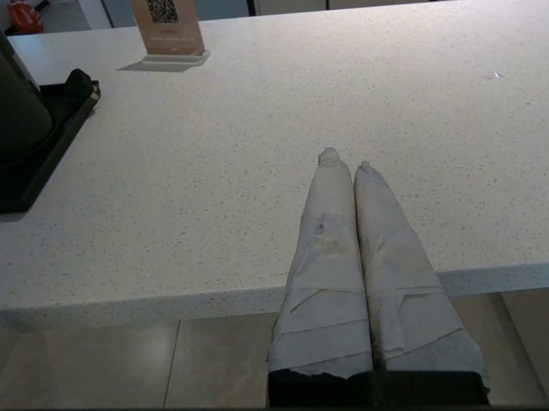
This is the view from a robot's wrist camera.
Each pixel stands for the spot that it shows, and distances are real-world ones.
The segment joining the spot at (260, 155) and the spot at (270, 66) has a length of 21.1 cm.
The spot at (260, 155) appears at a camera distance of 43.4 cm.
Checking the spot at (270, 66) against the spot at (203, 118), the one with less depth is the spot at (203, 118).
The distance from the camera to the spot at (257, 5) is 184.8 cm.
The 3D distance between the spot at (456, 179) and the spot at (257, 5) comes to 174.3 cm.
The distance from the camera to the spot at (456, 179) comes out to 37.1 cm.
By my estimate, the spot at (414, 69) is 53.2 cm from the camera.
Seen from the camera, the spot at (57, 376) lies at a depth of 122.9 cm.
